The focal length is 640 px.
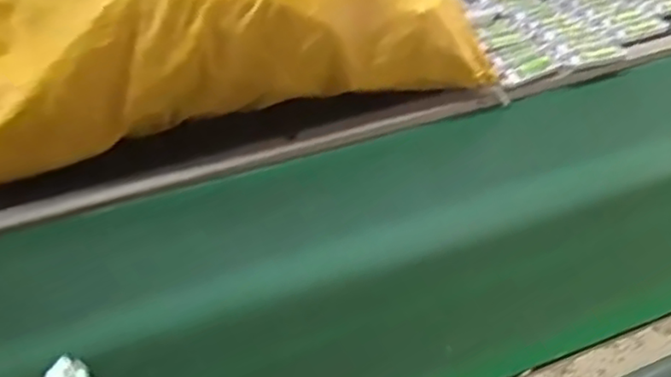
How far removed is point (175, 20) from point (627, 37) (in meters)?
0.586

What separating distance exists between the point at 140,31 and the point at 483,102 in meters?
0.390

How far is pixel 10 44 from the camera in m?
0.829

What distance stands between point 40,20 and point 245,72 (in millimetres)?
215

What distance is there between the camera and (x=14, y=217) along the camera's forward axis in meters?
0.817

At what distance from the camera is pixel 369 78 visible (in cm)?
78.3

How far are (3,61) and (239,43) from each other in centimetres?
26.5

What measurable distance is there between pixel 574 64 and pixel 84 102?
0.577m

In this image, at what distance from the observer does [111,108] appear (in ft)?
2.506

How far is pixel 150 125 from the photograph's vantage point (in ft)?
2.656

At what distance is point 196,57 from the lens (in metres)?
0.751

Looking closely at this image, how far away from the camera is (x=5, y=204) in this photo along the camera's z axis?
81.6 centimetres

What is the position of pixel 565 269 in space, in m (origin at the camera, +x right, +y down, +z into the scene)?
(0.266, 0.093, 0.701)

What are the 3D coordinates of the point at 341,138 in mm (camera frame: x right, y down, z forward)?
(13, -57, 776)

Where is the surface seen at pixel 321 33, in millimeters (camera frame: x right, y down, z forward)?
(-8, -172, 755)

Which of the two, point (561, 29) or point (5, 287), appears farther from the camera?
point (561, 29)

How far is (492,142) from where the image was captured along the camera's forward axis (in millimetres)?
778

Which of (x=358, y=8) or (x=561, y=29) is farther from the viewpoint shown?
(x=561, y=29)

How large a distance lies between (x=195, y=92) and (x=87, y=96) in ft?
0.344

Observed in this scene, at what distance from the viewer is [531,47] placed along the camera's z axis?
0.876m
